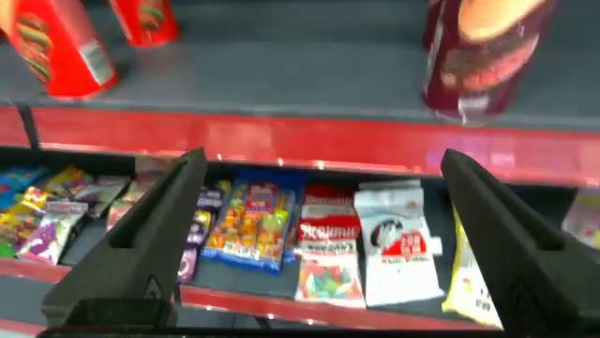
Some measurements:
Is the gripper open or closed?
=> The gripper is open.
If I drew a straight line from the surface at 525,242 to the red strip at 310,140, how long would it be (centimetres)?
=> 19.1cm
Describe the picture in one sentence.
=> A gripper faces store-like shelves with red edges, holding colorful snack packets below and red and maroon containers above.
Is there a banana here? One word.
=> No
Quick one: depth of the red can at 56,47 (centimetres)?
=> 26.3cm
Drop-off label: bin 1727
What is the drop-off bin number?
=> The drop-off bin number is 1727.
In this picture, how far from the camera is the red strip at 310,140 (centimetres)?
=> 26.0cm
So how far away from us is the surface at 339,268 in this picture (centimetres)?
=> 57.0cm
